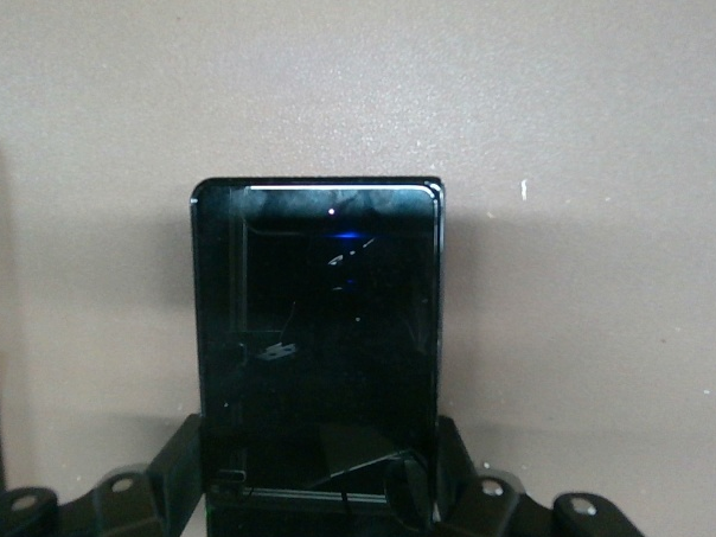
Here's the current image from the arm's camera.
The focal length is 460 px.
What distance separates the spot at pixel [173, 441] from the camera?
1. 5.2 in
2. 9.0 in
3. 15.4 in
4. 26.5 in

1

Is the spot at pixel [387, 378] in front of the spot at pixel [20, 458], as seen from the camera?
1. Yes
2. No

1

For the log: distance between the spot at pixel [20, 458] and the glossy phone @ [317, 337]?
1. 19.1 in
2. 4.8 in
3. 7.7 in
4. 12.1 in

2

